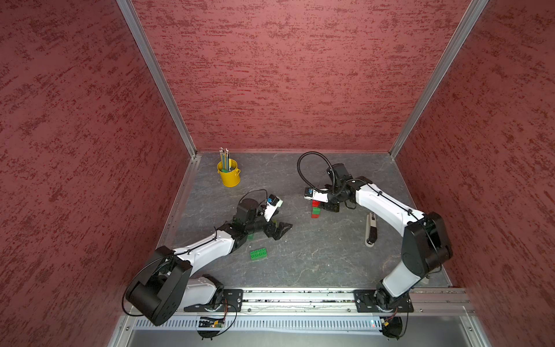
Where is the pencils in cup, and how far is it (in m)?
(225, 159), 1.007 m
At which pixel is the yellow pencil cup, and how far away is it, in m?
(231, 175), 1.009 m
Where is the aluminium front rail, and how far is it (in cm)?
(257, 302), 76.6 cm
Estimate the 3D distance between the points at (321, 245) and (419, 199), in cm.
56.7
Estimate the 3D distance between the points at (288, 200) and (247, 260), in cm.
33.0
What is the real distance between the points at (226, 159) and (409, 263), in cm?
81.6
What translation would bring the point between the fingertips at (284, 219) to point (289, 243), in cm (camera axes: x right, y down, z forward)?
2.0, 11.6, 5.3
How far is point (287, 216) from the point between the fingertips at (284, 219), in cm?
13.6
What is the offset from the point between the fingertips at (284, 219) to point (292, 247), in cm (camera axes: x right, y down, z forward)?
3.1, 12.7, 4.4
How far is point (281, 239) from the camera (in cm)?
90.4
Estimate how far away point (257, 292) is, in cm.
78.8
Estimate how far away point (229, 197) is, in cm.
104.2
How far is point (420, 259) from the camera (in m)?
0.46
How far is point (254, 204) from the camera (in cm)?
70.1
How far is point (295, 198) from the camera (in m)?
1.04
